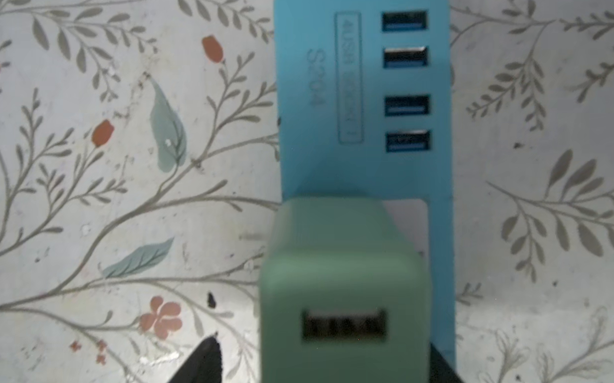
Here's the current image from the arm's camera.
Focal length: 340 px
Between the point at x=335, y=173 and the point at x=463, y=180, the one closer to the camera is the point at x=335, y=173.
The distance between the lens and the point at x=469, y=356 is 13 cm.
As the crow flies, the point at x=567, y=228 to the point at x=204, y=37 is 15 cm.
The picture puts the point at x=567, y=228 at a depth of 13 cm.
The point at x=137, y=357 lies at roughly 14 cm from the camera.
